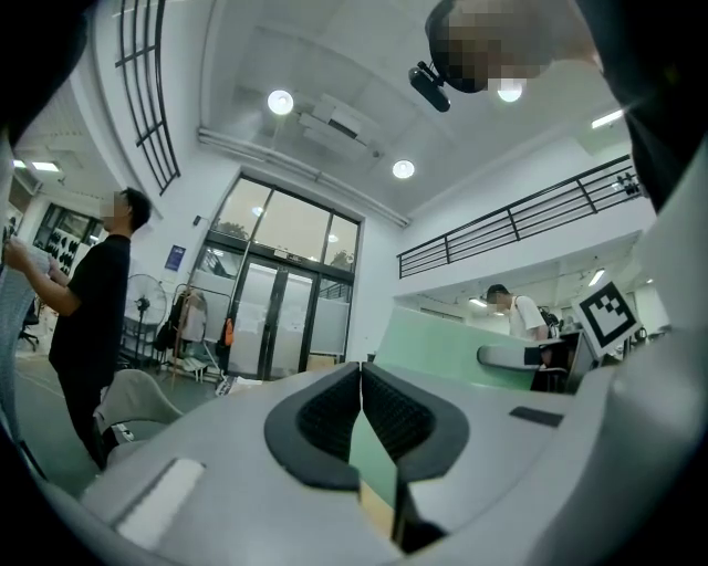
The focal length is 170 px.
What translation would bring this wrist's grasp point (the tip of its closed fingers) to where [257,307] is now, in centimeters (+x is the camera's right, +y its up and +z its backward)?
(-183.2, -42.6, -268.9)

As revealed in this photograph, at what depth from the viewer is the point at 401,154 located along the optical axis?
11.127 feet

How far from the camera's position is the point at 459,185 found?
3288 millimetres

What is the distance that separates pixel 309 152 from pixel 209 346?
15.883 feet

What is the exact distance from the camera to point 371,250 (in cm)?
414.5

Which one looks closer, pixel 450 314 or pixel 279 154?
pixel 279 154

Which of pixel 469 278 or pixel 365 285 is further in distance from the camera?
pixel 365 285

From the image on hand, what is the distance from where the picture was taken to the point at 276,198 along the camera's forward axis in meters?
3.465

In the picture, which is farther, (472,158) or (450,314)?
(450,314)

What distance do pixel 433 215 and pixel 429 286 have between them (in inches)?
77.86

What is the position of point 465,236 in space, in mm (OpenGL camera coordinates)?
(2216, 939, -2996)

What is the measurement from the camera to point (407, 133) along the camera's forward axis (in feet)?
9.532

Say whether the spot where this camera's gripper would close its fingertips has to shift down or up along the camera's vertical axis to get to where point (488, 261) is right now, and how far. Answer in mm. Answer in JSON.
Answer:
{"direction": "up", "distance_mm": 406}

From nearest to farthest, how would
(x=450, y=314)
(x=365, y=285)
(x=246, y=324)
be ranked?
(x=246, y=324) → (x=365, y=285) → (x=450, y=314)

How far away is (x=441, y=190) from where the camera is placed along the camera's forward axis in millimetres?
3631

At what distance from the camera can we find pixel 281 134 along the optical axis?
10.128 ft

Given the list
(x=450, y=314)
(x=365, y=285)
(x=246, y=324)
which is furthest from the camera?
(x=450, y=314)

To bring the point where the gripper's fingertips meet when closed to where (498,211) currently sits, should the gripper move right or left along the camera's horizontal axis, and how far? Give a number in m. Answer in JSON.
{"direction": "right", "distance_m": 2.615}

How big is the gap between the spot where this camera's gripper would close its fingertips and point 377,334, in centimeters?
383.1

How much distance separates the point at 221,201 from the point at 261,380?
3.575 metres

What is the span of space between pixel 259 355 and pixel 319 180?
3.895 metres

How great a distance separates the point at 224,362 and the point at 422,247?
475.2cm

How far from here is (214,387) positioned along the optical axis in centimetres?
172.2

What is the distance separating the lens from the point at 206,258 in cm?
248.1

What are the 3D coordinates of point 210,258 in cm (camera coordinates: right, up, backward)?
(-271.1, 44.5, -252.4)

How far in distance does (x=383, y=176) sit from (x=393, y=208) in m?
0.984

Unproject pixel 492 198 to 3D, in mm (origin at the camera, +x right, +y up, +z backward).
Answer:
(2744, 1685, -2602)
